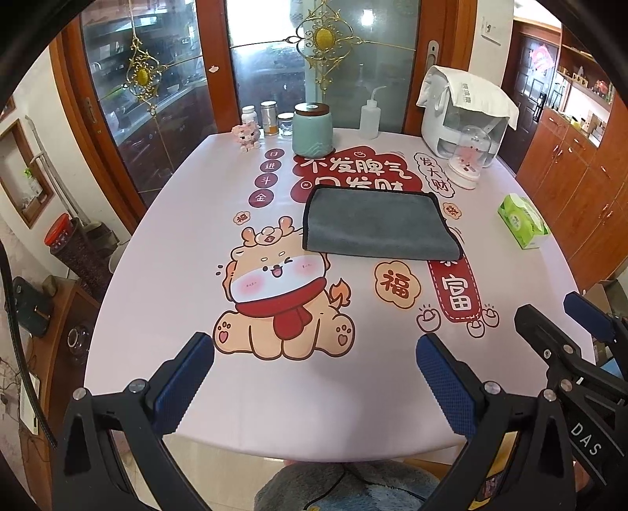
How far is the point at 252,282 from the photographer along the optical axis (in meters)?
0.384

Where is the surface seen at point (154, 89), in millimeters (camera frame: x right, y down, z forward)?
(-619, -691, 597)

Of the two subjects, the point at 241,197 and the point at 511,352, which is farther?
the point at 241,197

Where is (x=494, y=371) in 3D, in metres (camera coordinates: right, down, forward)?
(0.294, 0.168, 0.279)

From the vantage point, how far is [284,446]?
0.797ft

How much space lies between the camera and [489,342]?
308 mm

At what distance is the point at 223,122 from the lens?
71.4 cm

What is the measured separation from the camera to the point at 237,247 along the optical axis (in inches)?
16.79

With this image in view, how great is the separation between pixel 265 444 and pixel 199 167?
68.1 cm

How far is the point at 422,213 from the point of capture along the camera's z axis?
46.1 cm

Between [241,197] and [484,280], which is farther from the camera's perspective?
[241,197]

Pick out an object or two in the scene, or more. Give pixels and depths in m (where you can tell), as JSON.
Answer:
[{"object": "pink figurine", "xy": [247, 135], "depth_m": 0.604}, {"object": "pink printed table", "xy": [165, 314], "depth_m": 0.347}, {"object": "white appliance", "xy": [466, 114], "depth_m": 0.492}, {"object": "green tissue pack", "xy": [522, 221]}, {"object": "squeeze bottle", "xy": [371, 117], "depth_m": 0.624}, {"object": "grey towel", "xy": [376, 224], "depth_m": 0.439}]

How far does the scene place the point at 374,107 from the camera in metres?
0.599

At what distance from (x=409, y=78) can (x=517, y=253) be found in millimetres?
644

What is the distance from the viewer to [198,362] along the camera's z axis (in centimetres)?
9.2

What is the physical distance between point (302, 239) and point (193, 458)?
3.310 feet

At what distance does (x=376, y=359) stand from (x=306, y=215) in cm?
28.4

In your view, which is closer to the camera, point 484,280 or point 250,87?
point 484,280
